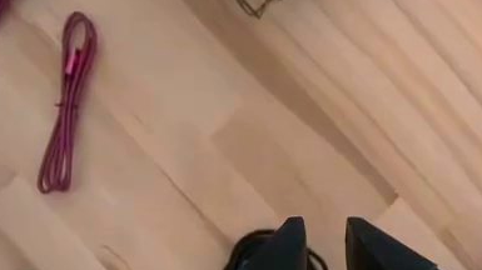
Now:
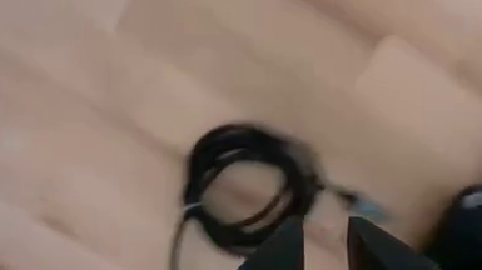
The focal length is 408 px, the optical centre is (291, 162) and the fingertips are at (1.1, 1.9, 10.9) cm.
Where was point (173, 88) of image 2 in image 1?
[238, 192]
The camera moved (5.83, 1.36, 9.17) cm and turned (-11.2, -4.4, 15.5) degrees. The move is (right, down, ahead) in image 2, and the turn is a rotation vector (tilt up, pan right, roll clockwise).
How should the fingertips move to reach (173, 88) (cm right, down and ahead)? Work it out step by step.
Match in image 1: (238, 192)
Lens distortion: small
Corrected for the turn = (238, 192) rotated by (11.2, 4.4, -15.5) degrees = (268, 122)
Shift in x = 268 − 173 = 95 px
Pixels from centre = 268 − 291 = -23 px
Depth = (focal length × move right − pixels from centre × move ahead) ÷ shift = (408 × 5.83 − (-23) × 9.17) ÷ 95 = (2378.64 − (-210.91)) ÷ 95 = 2589.55 ÷ 95 = 27.3 cm
Right of the camera = (x − centre x) × depth ÷ focal length = (173 − 291) × 27.3 ÷ 408 = -7.9 cm
Down from the camera = (y − centre y) × depth ÷ focal length = (88 − 162) × 27.3 ÷ 408 = -5.0 cm
From the fingertips = (right, down, depth) − fingertips = (-7.9, -5.0, 27.3) − (1.1, 1.9, 10.9) = (-9.0, -6.9, 16.4) cm
Is that point where the fingertips would close? no
